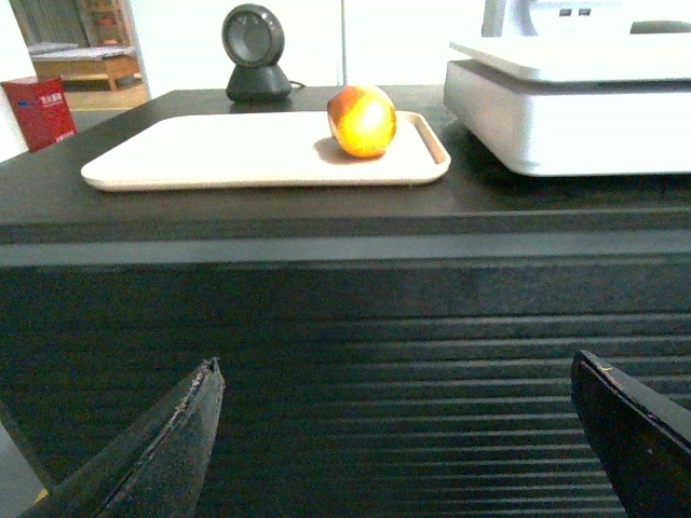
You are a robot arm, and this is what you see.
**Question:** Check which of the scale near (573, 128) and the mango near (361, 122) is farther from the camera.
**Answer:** the mango

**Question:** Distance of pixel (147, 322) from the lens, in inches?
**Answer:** 13.3 in

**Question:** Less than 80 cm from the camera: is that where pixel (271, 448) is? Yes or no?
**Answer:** yes

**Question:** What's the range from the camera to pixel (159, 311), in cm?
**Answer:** 33.4 cm

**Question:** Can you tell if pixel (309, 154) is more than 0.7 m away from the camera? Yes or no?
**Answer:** no

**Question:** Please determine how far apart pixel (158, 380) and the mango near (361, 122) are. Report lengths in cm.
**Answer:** 27.8 cm

